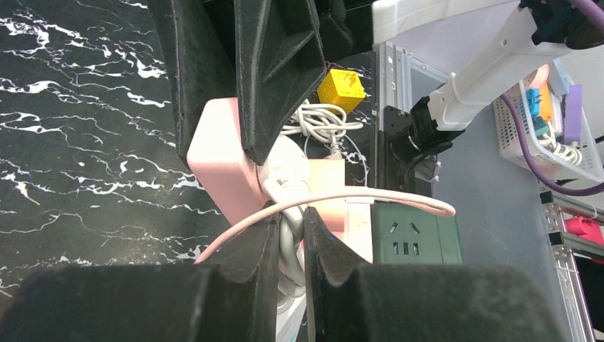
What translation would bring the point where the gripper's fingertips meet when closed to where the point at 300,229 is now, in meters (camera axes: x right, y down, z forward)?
(0.004, 0.006, -0.017)

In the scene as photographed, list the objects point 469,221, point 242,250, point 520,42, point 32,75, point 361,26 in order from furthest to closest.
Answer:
1. point 469,221
2. point 32,75
3. point 520,42
4. point 361,26
5. point 242,250

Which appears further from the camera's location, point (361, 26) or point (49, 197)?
point (49, 197)

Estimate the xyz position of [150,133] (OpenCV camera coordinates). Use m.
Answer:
(-0.211, -0.058, 0.443)

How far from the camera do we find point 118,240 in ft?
1.250

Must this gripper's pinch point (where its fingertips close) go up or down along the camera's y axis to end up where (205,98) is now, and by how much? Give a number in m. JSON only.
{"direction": "up", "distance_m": 0.056}

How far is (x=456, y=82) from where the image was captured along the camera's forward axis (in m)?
0.441

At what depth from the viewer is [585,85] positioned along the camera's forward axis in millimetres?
873

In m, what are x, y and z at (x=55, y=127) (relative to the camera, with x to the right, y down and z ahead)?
(-0.313, -0.061, 0.396)

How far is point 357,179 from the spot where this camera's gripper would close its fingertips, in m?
0.435

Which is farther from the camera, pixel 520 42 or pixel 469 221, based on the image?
pixel 469 221

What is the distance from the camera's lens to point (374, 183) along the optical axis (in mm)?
580

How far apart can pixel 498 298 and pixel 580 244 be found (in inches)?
39.21

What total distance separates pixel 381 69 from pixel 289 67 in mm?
612

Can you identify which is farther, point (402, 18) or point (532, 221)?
point (532, 221)

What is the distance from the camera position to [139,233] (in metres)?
0.394

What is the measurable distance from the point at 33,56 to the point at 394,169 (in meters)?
0.602

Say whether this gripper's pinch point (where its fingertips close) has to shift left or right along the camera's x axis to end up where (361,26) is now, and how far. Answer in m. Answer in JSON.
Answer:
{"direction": "right", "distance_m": 0.057}

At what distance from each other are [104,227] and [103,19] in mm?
328

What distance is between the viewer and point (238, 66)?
0.422 ft

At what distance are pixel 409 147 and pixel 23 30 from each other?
628 mm

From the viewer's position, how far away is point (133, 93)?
0.453m

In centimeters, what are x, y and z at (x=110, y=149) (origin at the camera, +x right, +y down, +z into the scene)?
(-25.1, -3.2, 41.4)

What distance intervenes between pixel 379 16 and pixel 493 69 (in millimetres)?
215

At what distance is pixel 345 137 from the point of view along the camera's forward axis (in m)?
0.590

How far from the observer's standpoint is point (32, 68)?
0.409 metres

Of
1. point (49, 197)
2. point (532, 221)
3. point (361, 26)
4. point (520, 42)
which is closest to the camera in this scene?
point (361, 26)
